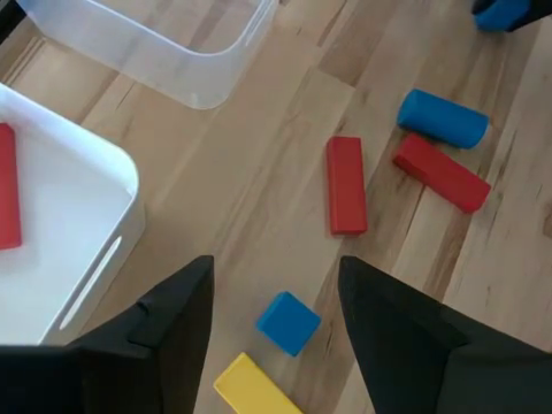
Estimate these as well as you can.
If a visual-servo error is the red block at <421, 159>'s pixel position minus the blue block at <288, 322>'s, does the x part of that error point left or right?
Right
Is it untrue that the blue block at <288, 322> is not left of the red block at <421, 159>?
Yes
